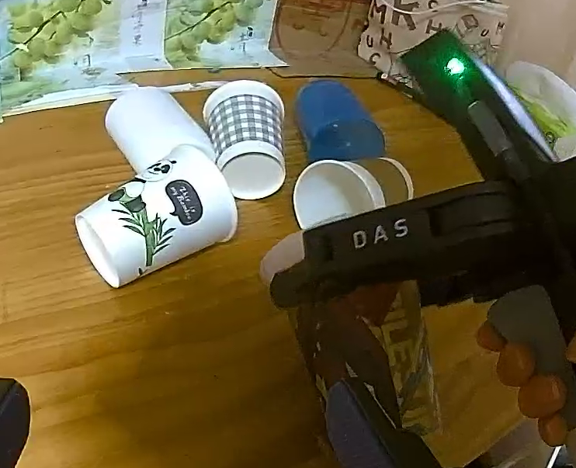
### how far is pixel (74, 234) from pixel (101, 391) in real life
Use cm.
Looks like 13.1 cm.

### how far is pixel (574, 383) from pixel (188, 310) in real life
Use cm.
Looks like 22.6 cm.

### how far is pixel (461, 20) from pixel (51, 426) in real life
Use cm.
Looks like 67.3 cm.

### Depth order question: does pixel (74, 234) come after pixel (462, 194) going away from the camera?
Yes.

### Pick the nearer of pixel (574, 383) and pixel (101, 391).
Pixel (574, 383), I think.

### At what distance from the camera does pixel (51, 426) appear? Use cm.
Maybe 21.3 cm.

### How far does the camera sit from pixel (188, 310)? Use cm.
Around 29.4 cm.

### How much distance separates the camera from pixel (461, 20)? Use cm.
Somewhere near 59.9 cm.

